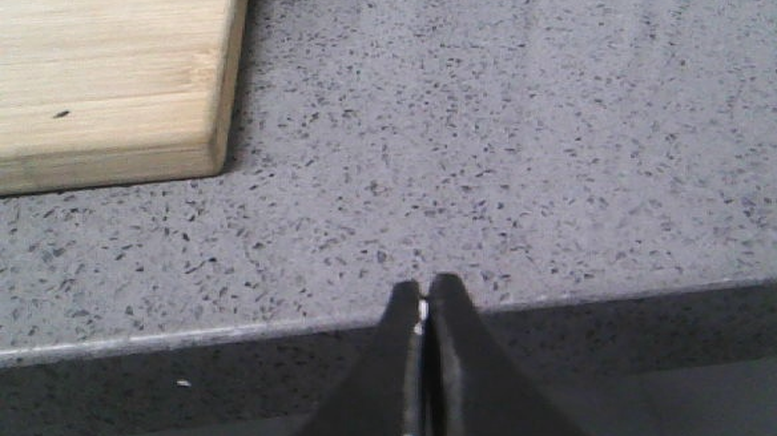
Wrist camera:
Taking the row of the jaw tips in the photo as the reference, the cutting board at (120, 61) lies above it.
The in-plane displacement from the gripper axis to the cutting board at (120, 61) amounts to 9.6 cm left and 2.5 cm up.
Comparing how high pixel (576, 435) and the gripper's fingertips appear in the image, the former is lower.
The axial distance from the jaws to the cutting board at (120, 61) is 10.0 cm.
